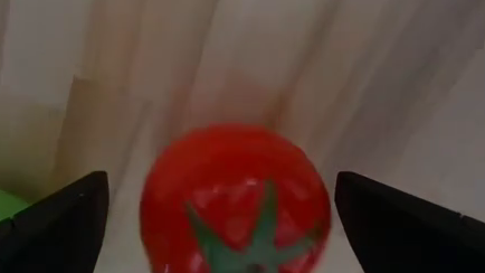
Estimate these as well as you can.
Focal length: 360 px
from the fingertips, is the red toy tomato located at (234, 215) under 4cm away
Yes.
